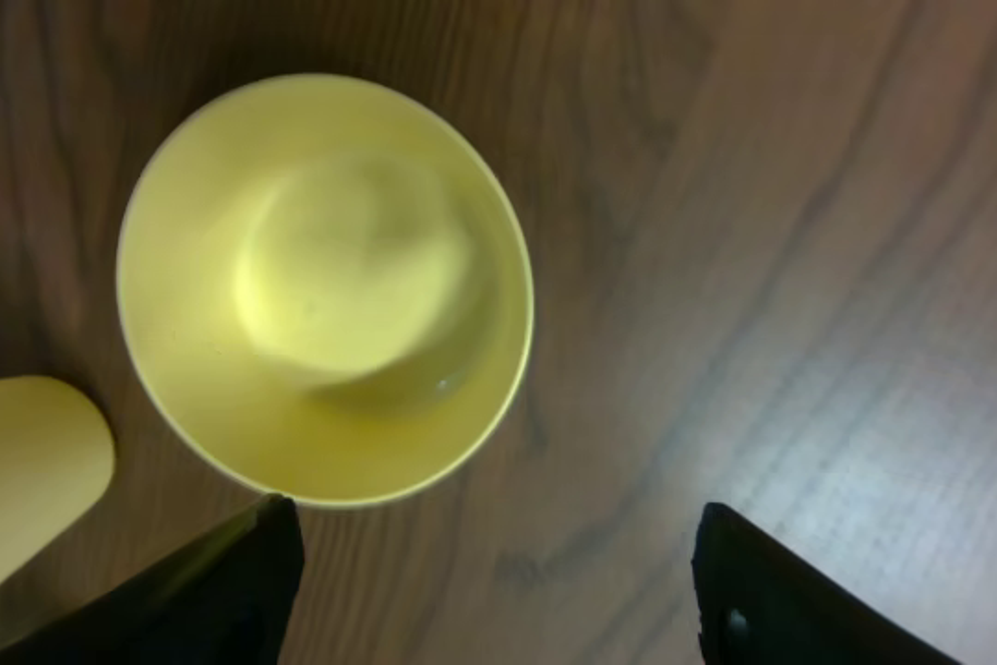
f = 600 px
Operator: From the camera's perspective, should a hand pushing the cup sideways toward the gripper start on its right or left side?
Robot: left
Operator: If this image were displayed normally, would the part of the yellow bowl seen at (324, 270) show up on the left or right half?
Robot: left
